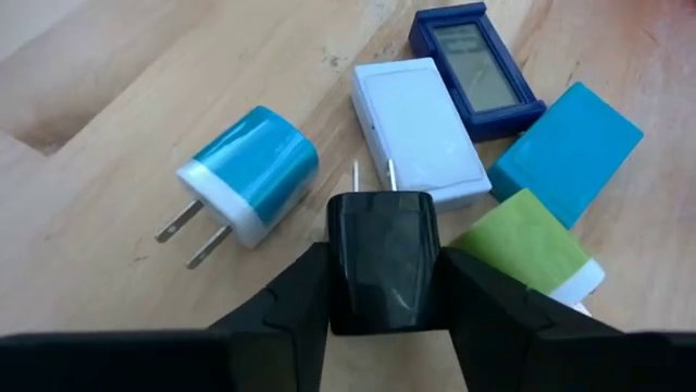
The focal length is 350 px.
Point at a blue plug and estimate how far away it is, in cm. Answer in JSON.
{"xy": [249, 172], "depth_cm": 10.3}
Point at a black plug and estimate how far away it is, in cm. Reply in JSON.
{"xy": [383, 259], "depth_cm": 9.3}
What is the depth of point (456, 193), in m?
0.122
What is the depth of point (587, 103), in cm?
14.4
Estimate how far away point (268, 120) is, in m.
0.110
